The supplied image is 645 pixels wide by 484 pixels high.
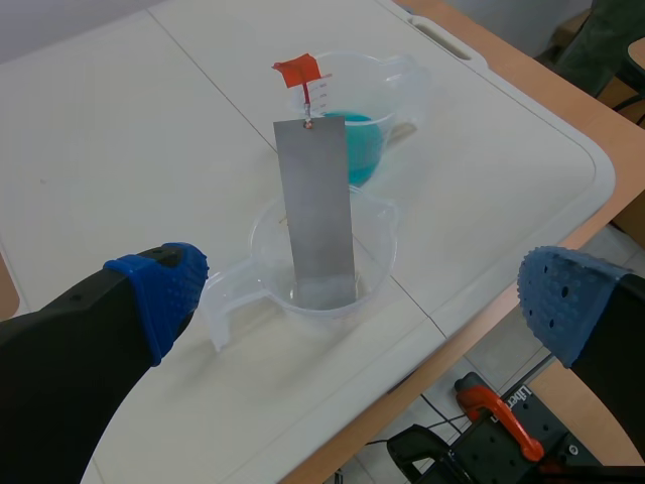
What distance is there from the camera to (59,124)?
1.334ft

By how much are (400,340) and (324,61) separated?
0.245 m

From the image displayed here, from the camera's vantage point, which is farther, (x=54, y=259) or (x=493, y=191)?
(x=493, y=191)

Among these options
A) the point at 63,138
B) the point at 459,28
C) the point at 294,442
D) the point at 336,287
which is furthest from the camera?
the point at 459,28

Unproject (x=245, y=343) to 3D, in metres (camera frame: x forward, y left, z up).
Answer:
(0.300, 0.061, -0.071)

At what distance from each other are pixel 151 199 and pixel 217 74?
178 mm

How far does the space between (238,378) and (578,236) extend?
327mm

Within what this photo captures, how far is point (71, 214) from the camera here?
13.88 inches

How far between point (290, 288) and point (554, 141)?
1.030 ft

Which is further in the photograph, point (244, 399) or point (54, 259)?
point (54, 259)

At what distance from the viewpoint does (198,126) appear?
408 mm

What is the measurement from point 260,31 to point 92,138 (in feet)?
0.782

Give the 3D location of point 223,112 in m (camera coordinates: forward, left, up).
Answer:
(0.418, 0.108, 0.146)

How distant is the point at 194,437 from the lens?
0.874ft

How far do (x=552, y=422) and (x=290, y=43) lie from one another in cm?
55.2

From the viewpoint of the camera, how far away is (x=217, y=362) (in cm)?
29.3

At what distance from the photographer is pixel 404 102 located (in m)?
0.388

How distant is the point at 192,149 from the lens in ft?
1.289

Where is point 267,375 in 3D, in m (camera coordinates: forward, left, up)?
(0.289, 0.042, -0.092)

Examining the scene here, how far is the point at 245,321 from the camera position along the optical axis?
30.9 cm

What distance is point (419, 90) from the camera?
16.31 inches

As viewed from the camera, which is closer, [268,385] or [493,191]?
[268,385]

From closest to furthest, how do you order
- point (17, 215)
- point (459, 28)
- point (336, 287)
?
point (336, 287) < point (17, 215) < point (459, 28)
